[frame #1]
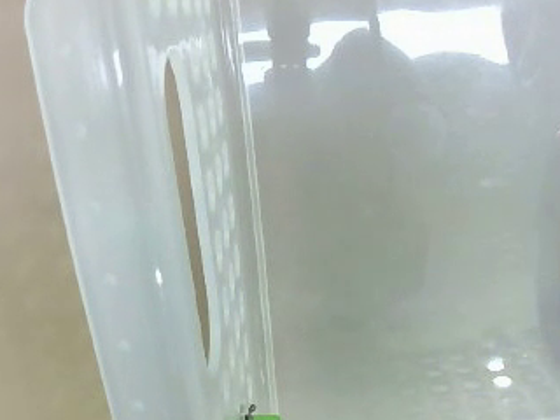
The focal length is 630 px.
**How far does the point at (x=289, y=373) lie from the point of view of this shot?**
18.5 cm

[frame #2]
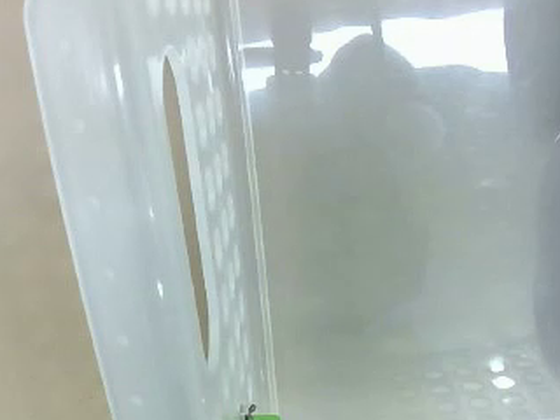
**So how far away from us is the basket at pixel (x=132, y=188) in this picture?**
7.8 cm

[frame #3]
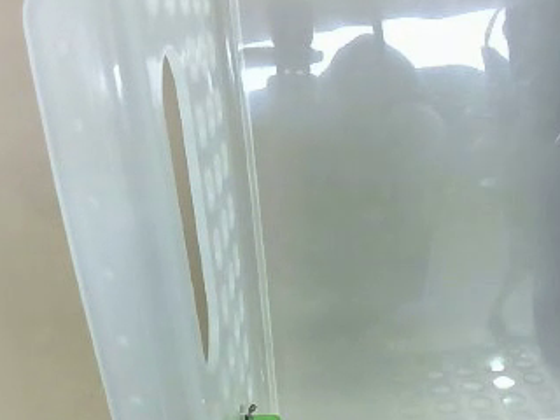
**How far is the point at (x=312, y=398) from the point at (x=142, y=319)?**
13.0 cm

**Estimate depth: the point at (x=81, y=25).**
7.4 cm

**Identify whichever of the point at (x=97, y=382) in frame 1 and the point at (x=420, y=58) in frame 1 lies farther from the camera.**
the point at (x=97, y=382) in frame 1

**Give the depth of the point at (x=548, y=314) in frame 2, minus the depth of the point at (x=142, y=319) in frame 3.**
10.2 cm

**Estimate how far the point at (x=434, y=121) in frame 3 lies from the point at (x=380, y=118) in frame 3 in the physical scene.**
1.6 cm

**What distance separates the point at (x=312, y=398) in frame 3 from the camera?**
20.1 cm

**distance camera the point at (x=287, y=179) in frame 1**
16.6 cm

